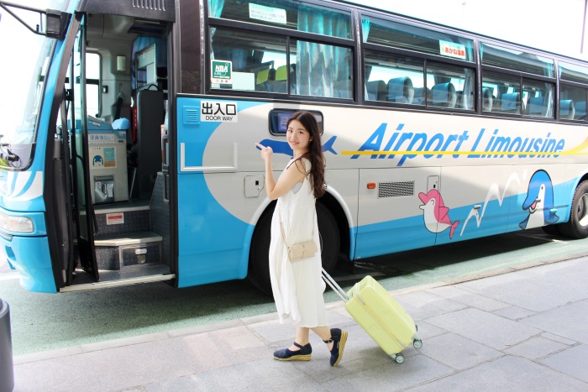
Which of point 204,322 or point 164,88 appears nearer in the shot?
point 204,322

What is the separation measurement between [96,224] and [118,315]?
0.89m

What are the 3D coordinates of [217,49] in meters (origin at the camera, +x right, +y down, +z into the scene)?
(-0.69, -1.32, 4.63)

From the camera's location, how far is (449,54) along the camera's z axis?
21.2 feet

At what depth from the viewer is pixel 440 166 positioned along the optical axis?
6.45 metres

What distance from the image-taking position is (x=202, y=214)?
15.4 feet

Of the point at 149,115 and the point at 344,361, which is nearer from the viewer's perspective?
the point at 344,361

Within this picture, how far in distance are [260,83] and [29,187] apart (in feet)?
7.24

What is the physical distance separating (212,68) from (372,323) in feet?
8.49

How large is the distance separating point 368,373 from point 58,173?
287cm

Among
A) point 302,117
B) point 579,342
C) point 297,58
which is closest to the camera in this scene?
point 302,117

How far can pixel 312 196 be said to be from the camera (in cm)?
361

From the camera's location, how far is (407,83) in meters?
6.07

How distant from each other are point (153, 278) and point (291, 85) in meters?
2.28

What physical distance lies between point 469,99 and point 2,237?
5.58 m

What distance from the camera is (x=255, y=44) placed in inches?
191

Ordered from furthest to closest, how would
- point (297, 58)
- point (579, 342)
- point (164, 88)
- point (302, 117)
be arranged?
point (164, 88) → point (297, 58) → point (579, 342) → point (302, 117)

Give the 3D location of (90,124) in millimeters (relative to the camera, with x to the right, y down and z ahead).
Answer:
(-2252, -789, 5703)

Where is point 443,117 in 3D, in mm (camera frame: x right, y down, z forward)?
(1867, -983, 6422)

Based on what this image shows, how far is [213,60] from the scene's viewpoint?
182 inches

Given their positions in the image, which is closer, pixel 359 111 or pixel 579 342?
pixel 579 342

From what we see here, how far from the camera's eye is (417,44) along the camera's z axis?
6.11 meters

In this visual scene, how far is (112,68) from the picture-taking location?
647 cm
